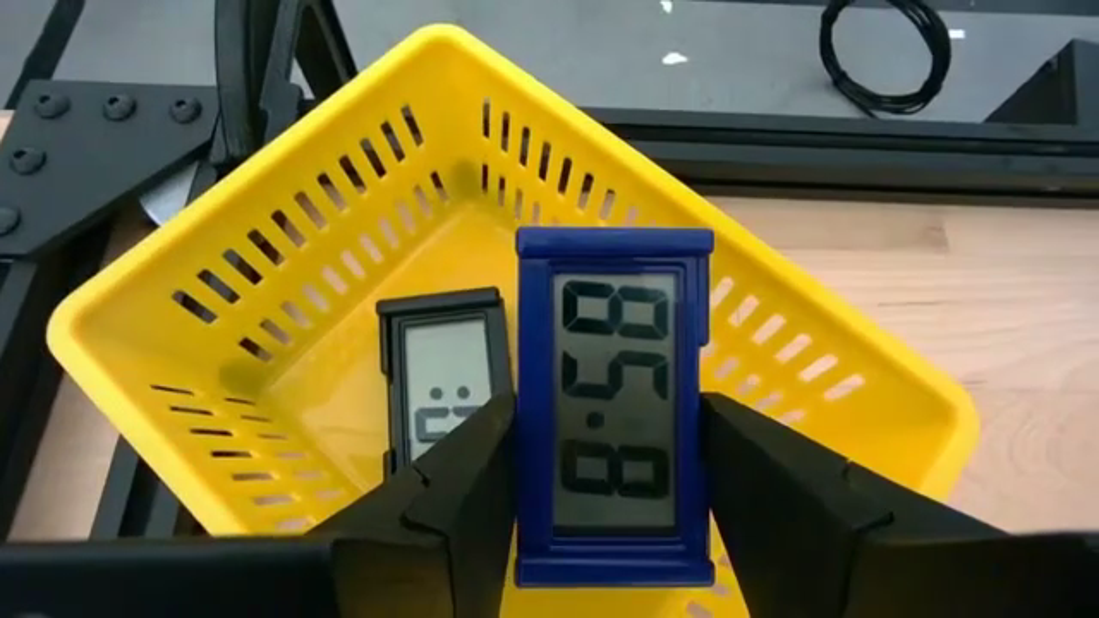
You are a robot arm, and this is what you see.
If an ultrasonic sensor beside the lens pinged both, which echo would return first: the black clock at (443, 381) or the blue clock at (613, 407)? The blue clock
Poking the black clock at (443, 381) so it drifts away from the blue clock at (613, 407): right or left side, as the camera sees it? Right
Quick one: tapping the black clock at (443, 381) to move it farther from the blue clock at (613, 407). right or left side, as seen in the image? Right
